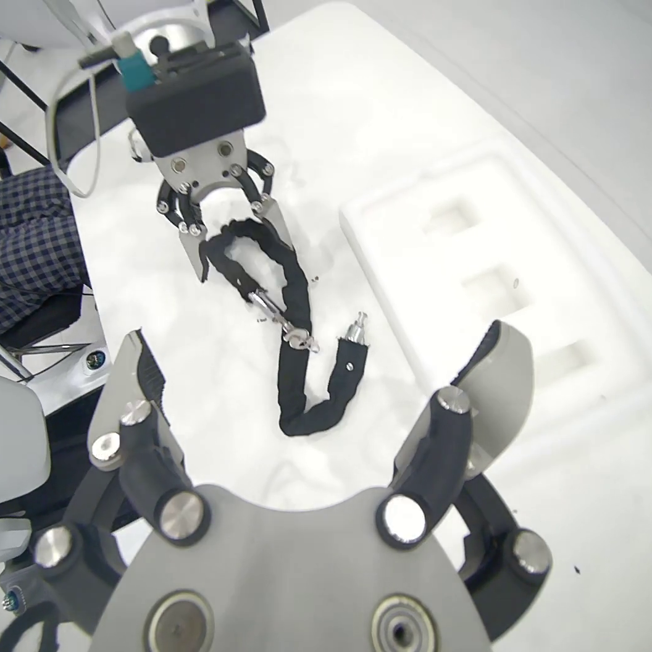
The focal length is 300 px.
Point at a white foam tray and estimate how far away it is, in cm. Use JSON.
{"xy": [465, 243], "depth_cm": 31.2}
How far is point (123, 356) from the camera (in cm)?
10.3
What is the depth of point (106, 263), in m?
0.439
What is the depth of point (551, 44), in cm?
107.0
